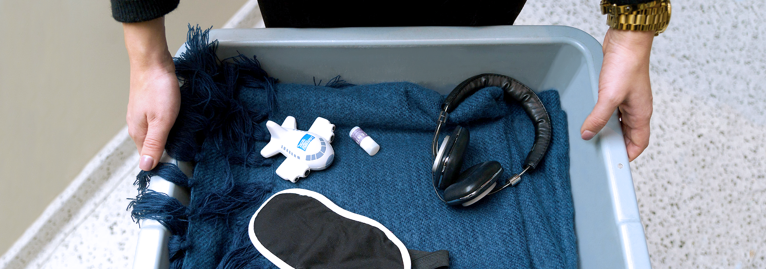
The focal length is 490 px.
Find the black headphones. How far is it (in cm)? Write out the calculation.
Location: (460, 136)
Edges: (442, 200), (525, 85)
Apparent size = sqrt((525 - 442)^2 + (200 - 85)^2) = 142 px
True size ≈ 18.2 cm
Depth = focal length * true size / apparent size = 490 * 18.2 / 142 = 62.8 cm
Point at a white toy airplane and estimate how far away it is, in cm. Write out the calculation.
Location: (300, 147)
Edges: (260, 151), (332, 141)
Apparent size = sqrt((332 - 260)^2 + (151 - 141)^2) = 73 px
True size ≈ 9.9 cm
Depth = focal length * true size / apparent size = 490 * 9.9 / 73 = 66.5 cm
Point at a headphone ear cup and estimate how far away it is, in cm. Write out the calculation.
Location: (453, 156)
Edges: (443, 188), (462, 128)
Apparent size = sqrt((462 - 443)^2 + (188 - 128)^2) = 63 px
True size ≈ 8.1 cm
Depth = focal length * true size / apparent size = 490 * 8.1 / 63 = 63.0 cm
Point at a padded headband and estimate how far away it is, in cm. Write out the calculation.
Location: (509, 94)
Edges: (466, 79), (550, 134)
Apparent size = sqrt((550 - 466)^2 + (134 - 79)^2) = 100 px
True size ≈ 14.4 cm
Depth = focal length * true size / apparent size = 490 * 14.4 / 100 = 70.6 cm
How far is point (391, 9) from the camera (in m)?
0.676
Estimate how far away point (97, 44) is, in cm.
85.0
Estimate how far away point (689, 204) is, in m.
0.916
